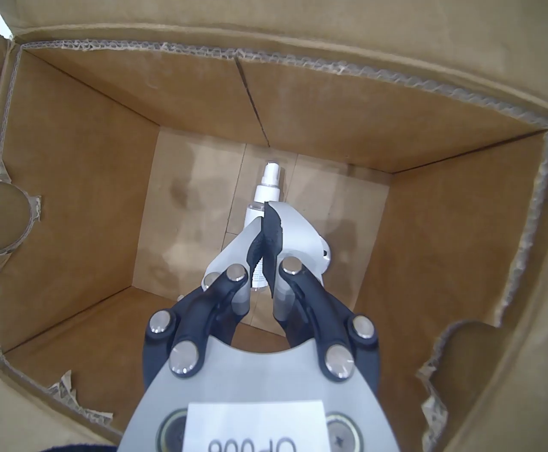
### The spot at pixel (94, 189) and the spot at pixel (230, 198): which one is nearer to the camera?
spot at pixel (94, 189)

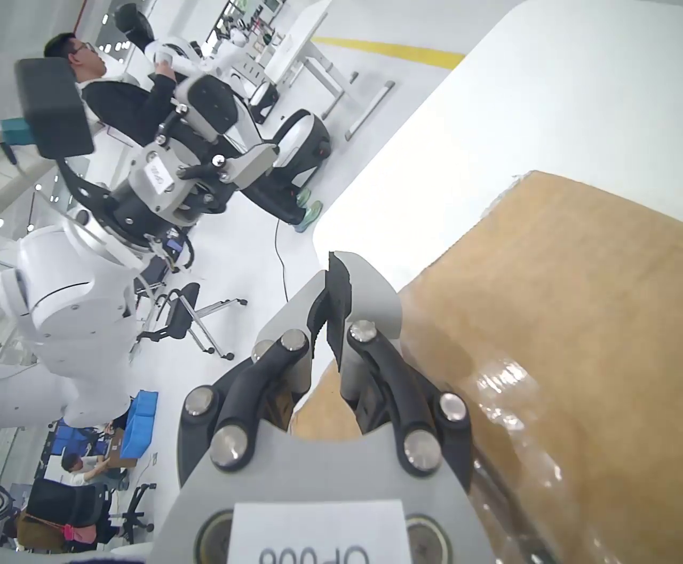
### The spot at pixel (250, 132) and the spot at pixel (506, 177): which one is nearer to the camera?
spot at pixel (506, 177)

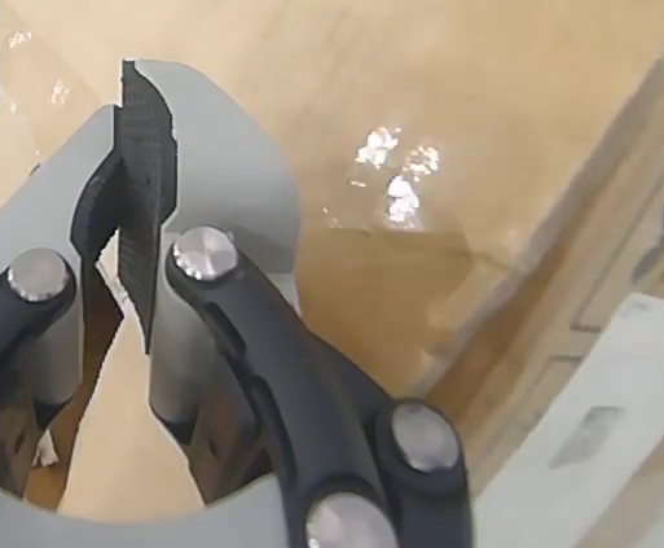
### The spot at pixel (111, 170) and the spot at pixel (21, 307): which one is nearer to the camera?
spot at pixel (21, 307)

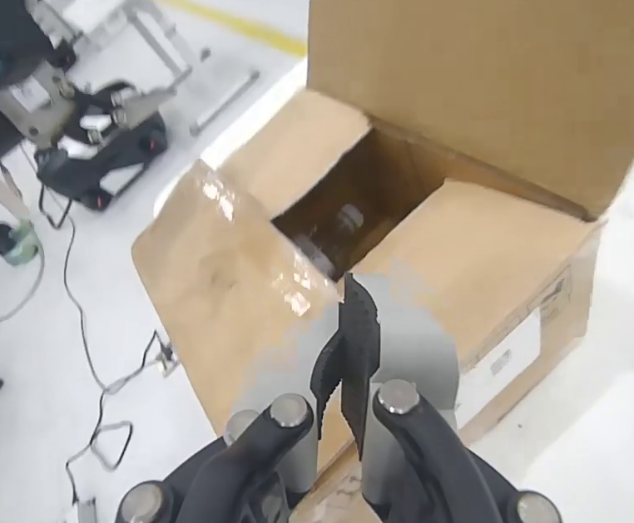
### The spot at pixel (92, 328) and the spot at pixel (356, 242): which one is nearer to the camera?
spot at pixel (356, 242)

